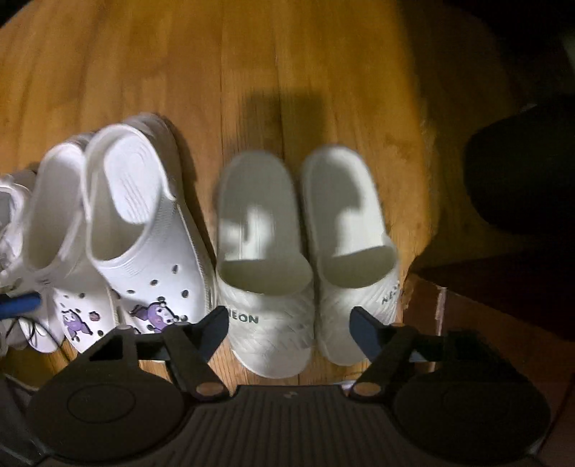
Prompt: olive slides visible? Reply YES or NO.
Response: NO.

Prompt: Point to any cream slides. Not visible? Then just say 'None'.
Response: (x=266, y=252)

